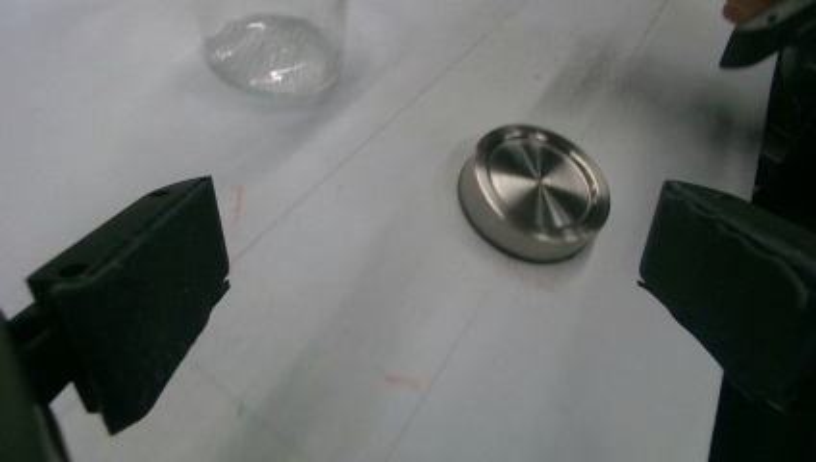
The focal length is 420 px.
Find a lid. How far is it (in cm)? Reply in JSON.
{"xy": [534, 193], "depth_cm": 19.6}
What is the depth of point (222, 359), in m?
0.146
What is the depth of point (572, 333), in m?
0.181
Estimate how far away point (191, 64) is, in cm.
21.8
